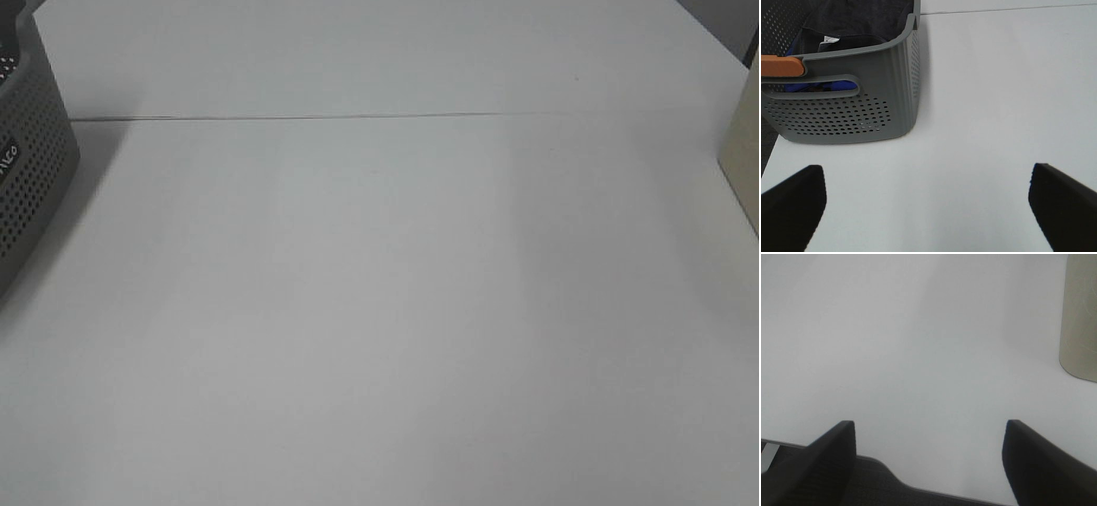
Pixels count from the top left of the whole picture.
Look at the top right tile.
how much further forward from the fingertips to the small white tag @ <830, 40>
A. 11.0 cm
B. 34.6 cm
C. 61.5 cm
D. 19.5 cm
B
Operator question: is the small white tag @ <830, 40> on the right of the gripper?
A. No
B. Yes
A
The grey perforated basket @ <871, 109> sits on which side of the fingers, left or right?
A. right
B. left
B
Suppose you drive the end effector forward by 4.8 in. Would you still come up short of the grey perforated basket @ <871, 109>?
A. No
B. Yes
B
